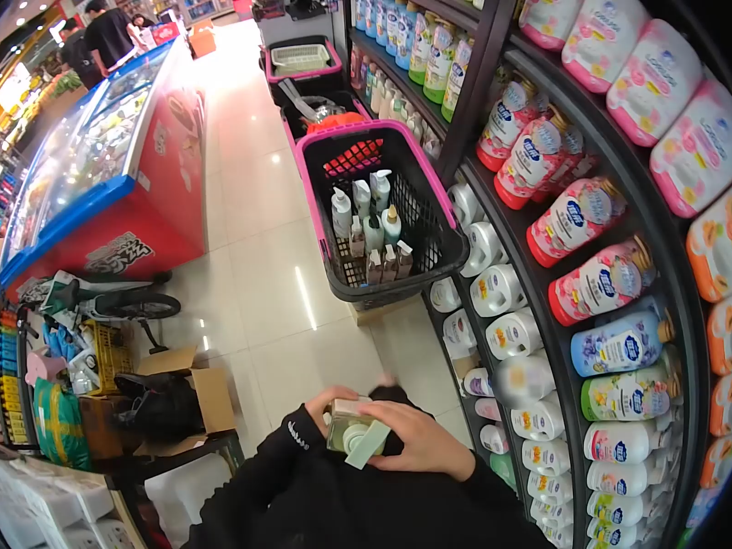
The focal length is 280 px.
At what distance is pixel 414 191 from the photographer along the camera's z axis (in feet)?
2.982

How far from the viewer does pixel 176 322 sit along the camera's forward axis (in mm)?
1140

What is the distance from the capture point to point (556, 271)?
1.637ft

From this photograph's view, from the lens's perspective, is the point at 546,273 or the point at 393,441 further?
the point at 546,273

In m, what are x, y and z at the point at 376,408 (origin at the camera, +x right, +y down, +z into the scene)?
(0.015, 0.157, 0.305)

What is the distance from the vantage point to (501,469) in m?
0.852

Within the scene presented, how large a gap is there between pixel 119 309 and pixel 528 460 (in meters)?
1.838

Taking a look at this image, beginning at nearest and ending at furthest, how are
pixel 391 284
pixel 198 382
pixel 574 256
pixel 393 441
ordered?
1. pixel 393 441
2. pixel 574 256
3. pixel 391 284
4. pixel 198 382

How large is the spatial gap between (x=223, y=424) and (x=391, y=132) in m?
1.312

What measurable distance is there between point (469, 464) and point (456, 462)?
28 mm

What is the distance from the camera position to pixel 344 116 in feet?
3.407

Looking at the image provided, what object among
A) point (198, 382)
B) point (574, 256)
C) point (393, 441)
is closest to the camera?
point (393, 441)

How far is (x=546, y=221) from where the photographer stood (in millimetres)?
464

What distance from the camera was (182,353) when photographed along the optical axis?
1.024m

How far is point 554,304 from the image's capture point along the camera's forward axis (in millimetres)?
467

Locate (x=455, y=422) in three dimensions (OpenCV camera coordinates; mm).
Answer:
(419, 667, 1110)

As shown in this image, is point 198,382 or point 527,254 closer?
point 527,254

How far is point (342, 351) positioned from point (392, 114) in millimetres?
1038

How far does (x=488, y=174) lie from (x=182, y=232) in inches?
48.99

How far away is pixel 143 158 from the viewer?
790 mm

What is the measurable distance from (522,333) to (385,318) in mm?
762

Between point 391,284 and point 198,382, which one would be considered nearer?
point 391,284

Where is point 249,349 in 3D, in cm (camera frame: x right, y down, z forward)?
(-54.2, 35.1, 120.5)
